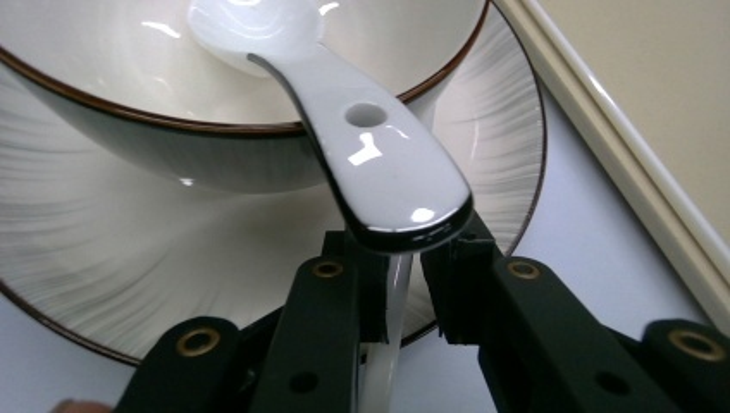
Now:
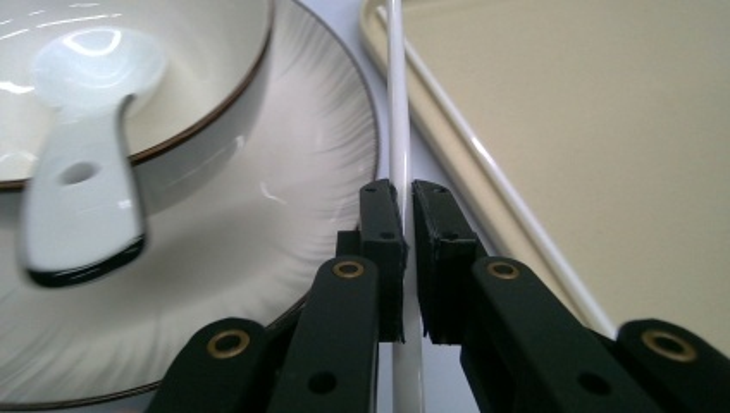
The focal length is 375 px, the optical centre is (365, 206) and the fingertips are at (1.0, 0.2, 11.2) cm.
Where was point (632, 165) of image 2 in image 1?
out of view
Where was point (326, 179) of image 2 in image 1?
[472, 151]
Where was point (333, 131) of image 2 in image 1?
[479, 97]
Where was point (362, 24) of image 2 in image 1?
out of view
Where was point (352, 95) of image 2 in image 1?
[506, 56]
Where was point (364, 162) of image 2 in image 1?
[525, 133]
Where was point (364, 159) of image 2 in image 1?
[524, 129]
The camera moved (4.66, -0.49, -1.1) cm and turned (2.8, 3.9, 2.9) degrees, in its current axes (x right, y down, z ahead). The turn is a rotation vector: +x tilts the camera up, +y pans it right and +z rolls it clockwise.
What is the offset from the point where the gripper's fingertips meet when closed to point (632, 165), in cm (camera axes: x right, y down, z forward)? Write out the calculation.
Same point in image 1: out of view, so can't triangulate
Depth ≈ 21.3 cm
Right of the camera ≈ 15.4 cm
Down from the camera ≈ -2.4 cm
From the fingertips = (right, down, depth) - fingertips = (15.4, -2.4, 21.3) - (1.0, 0.2, 11.2) = (14.4, -2.6, 10.1) cm
Would closing now pinch that exact spot? no
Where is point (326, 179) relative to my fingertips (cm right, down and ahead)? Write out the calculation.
Same point in image 1: (472, 151)
Lens distortion: small
Corrected for the turn = (472, 151) rotated by (-2.8, -3.9, -2.9) degrees = (442, 166)
Disparity in x = 442 - 326 = 116 px
Pixels from centre = 442 - 365 = 77 px
Depth = (focal length * move right - pixels from centre * move ahead) / disparity = (375 * 4.66 - 77 * (-1.1)) / 116 = (1747.5 - (-84.7)) / 116 = 1832.2 / 116 = 15.8 cm
Right of the camera = (x - centre x) * depth / focal length = (326 - 365) * 15.8 / 375 = -1.6 cm
Down from the camera = (y - centre y) * depth / focal length = (179 - 206) * 15.8 / 375 = -1.1 cm
From the fingertips = (right, down, depth) - fingertips = (-1.6, -1.1, 15.8) - (1.0, 0.2, 11.2) = (-2.6, -1.3, 4.6) cm
Would closing now pinch that exact spot? no
